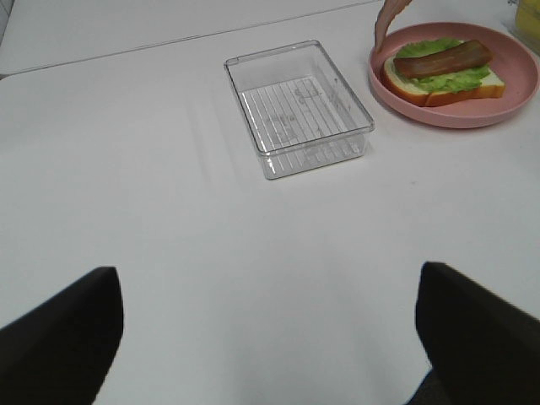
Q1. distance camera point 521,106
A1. Approx. 48.6 cm

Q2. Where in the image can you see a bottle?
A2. No bottle in view

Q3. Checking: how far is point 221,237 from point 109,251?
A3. Approx. 11.4 cm

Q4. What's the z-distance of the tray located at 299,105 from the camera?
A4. Approx. 55.9 cm

